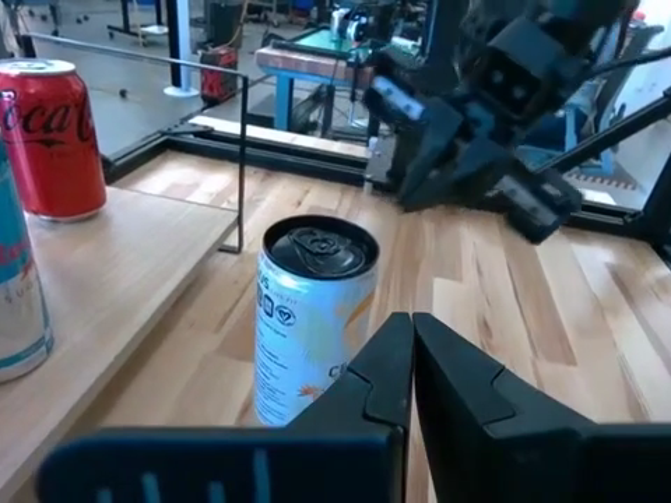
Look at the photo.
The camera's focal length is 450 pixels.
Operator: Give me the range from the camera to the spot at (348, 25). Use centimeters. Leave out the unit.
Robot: 186.3
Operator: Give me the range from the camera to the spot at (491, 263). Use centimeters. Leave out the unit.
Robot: 52.3
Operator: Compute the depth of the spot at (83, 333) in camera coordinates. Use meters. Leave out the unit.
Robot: 0.301
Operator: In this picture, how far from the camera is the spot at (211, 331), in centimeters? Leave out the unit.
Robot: 37.8
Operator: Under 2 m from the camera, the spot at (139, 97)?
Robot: No.
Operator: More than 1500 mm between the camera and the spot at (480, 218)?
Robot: No.
